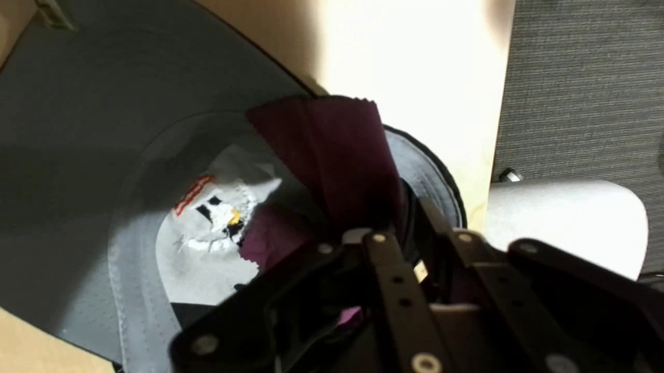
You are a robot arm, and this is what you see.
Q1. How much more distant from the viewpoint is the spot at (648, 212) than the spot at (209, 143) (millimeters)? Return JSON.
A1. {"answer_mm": 1131}

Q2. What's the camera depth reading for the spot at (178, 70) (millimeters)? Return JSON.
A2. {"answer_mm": 184}

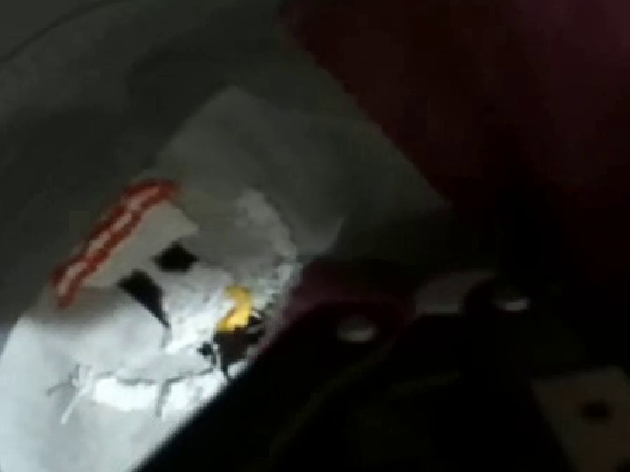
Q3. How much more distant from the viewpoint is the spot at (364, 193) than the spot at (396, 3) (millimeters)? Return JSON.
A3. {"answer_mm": 33}

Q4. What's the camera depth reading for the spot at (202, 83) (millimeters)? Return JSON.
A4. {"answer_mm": 182}

